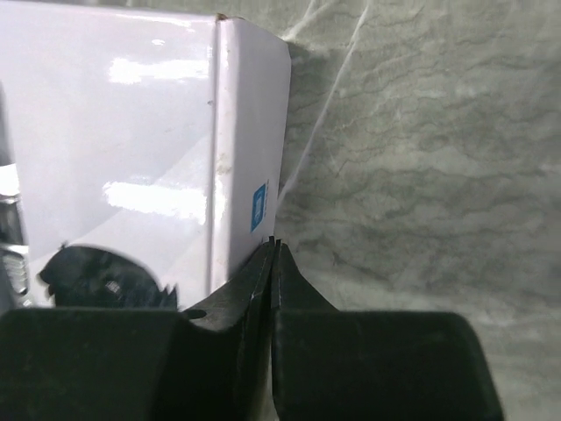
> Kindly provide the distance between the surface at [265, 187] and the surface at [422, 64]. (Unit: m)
0.076 metres.
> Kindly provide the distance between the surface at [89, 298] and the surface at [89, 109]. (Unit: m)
0.069 metres.
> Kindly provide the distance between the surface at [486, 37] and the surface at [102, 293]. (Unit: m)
0.166 metres.
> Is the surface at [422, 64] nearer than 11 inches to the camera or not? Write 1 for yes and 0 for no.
1
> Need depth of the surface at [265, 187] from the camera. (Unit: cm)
13.7 centimetres.
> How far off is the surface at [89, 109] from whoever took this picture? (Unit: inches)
4.0 inches.
